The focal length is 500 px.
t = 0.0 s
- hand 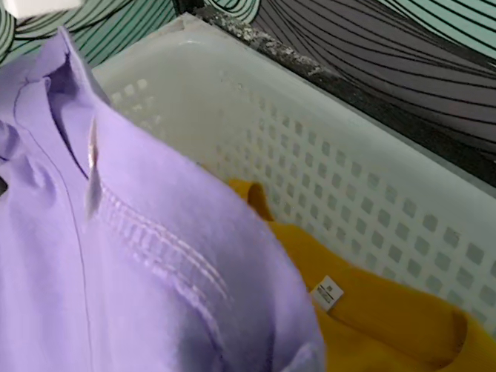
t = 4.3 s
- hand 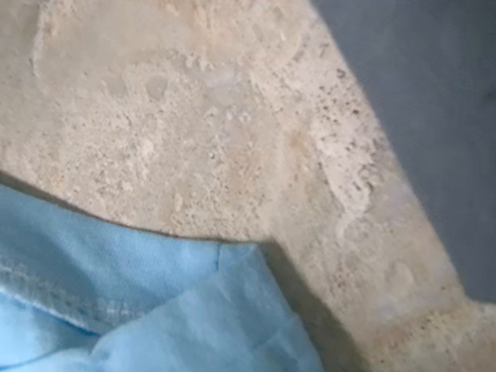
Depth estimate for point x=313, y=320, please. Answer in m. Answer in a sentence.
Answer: It's 0.106 m away.
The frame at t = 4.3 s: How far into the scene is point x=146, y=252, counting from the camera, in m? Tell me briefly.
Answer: 0.105 m or so.
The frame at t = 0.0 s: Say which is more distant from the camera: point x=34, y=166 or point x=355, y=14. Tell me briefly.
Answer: Point x=355, y=14, by depth.
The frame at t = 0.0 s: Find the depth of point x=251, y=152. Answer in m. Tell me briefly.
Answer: Depth: 0.419 m.
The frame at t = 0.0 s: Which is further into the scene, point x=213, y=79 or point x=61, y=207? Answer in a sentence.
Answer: My answer is point x=213, y=79.
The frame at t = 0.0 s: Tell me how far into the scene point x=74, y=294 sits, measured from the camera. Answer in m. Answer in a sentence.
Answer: It's about 0.183 m away.
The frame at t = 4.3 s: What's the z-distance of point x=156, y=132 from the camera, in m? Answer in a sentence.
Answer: Point x=156, y=132 sits about 0.107 m away.
